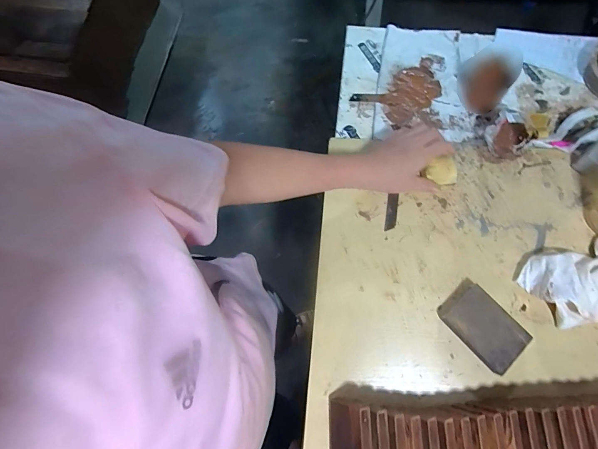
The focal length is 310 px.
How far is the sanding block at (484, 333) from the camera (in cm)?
43.3
